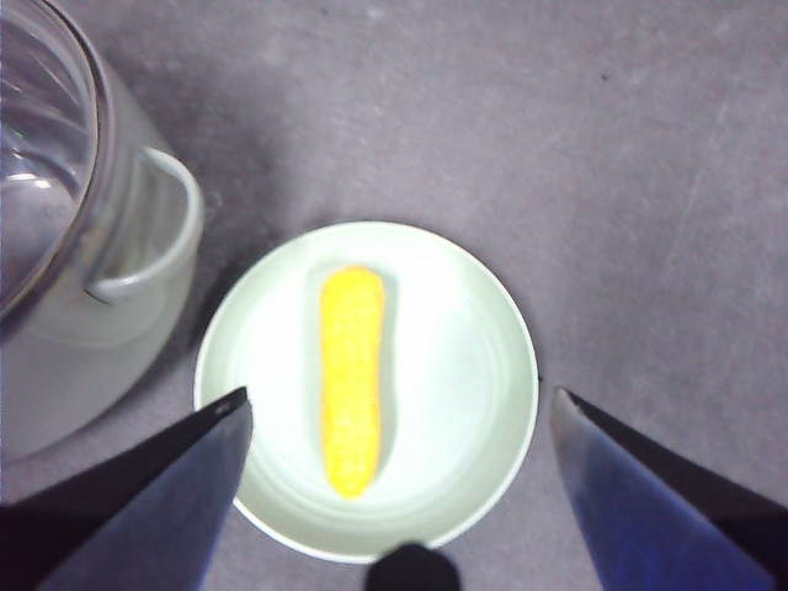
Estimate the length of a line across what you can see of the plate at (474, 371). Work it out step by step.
Real span ≈ 19.9 cm
Opposite edges: (307, 234), (434, 547)
Apparent span = sqrt((434 - 307)^2 + (547 - 234)^2) = 338 px
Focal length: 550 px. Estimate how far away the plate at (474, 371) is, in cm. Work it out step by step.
Distance from the camera = focal length * real span / apparent span = 550 * 19.9 / 338 = 32.4 cm
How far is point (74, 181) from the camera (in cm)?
36.8
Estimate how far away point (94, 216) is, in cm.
23.3
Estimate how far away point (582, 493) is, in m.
0.107
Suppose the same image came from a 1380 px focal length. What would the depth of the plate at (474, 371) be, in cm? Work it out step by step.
Distance from the camera = focal length * real span / apparent span = 1380 * 19.9 / 338 = 81.2 cm
